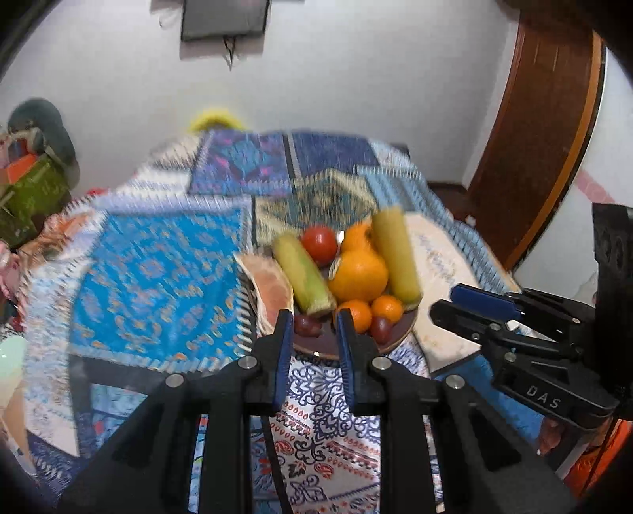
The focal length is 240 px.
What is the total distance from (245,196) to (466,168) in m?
2.198

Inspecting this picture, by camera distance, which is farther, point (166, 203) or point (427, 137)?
point (427, 137)

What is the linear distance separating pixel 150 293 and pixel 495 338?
12.15 inches

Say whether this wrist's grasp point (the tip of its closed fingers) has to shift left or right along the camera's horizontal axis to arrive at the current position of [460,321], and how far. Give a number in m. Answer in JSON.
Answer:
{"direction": "right", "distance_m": 0.091}

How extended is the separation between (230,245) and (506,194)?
6.824 ft

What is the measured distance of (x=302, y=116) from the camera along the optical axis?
3.853ft

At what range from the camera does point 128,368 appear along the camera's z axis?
163 mm

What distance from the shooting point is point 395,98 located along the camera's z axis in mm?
1217

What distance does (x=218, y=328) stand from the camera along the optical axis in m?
0.216

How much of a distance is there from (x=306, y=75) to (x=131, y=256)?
1212 mm

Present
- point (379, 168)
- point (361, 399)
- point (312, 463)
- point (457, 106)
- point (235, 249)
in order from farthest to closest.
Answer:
1. point (457, 106)
2. point (379, 168)
3. point (235, 249)
4. point (312, 463)
5. point (361, 399)

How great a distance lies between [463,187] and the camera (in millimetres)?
1963

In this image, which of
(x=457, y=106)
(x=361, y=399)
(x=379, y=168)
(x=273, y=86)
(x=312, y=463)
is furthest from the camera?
(x=457, y=106)

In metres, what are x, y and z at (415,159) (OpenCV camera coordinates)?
(0.740, -0.721, 1.618)

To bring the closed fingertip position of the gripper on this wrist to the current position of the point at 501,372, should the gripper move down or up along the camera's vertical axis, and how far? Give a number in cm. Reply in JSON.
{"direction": "down", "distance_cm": 2.1}

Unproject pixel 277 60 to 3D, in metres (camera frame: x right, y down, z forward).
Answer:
(-0.195, -0.959, 0.900)

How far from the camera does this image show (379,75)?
108.5 cm

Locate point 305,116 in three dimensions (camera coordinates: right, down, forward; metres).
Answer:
(-0.063, -0.761, 1.179)

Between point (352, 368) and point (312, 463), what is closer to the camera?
point (352, 368)

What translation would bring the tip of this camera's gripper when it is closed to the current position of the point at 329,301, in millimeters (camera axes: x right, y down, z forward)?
(12, 9, 93)

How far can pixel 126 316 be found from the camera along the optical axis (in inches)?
7.60

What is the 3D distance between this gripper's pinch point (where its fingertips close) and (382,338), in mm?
112

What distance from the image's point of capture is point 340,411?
0.183 meters

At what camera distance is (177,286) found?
9.52 inches

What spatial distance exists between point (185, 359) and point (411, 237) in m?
0.355

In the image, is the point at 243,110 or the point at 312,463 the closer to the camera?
the point at 312,463

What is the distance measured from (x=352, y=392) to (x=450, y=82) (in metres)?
1.901
